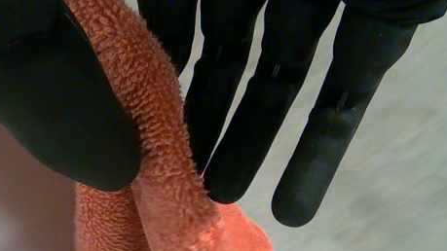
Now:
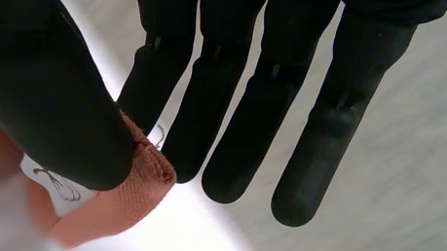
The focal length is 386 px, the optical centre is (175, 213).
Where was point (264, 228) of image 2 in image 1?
out of view
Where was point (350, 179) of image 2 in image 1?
[430, 231]
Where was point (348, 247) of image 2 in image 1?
out of view
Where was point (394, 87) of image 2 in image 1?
out of view
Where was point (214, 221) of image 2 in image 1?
out of view
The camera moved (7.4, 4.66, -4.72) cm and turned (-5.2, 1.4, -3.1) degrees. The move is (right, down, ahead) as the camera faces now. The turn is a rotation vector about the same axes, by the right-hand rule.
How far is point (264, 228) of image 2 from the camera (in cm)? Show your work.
Same point in image 1: out of view, so can't triangulate
Depth by eye: about 65.5 cm
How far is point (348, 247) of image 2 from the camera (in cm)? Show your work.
Same point in image 1: out of view, so can't triangulate
Depth by eye: about 61.3 cm
